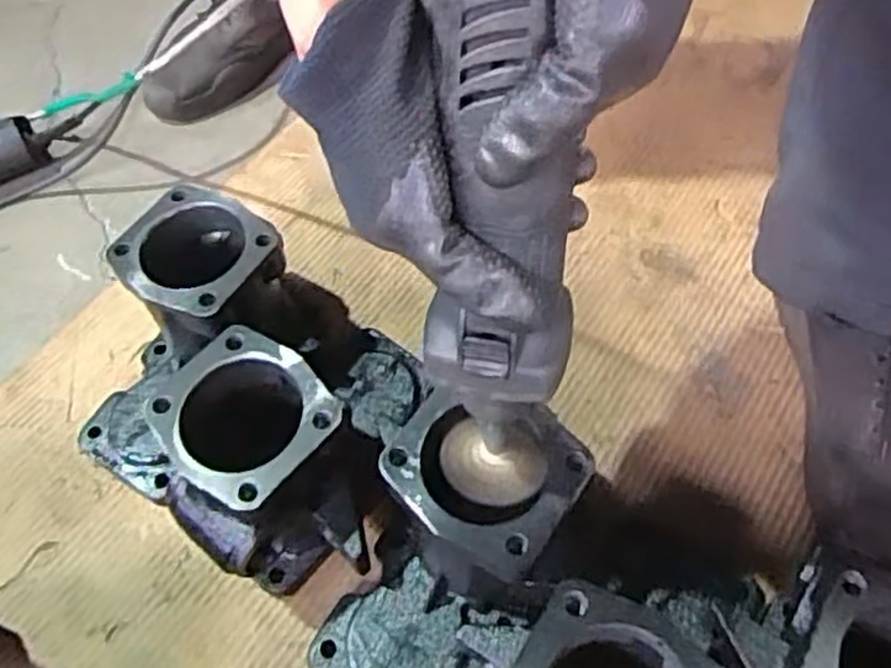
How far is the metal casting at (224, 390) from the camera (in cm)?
56.5
